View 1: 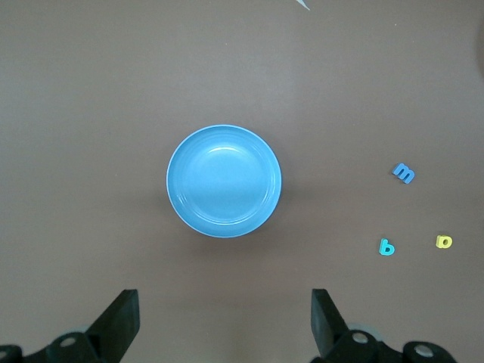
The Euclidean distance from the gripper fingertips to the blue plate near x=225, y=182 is 37 cm.
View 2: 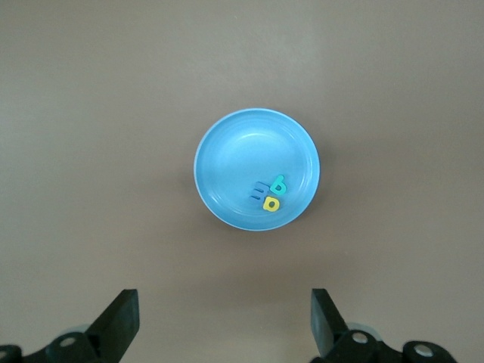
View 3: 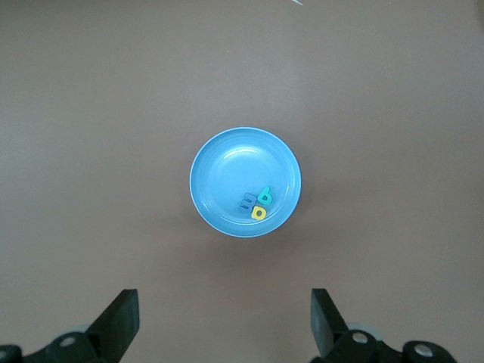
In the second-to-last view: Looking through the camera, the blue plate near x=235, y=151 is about 48 cm away.
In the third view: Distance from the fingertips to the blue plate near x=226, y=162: 38 cm.
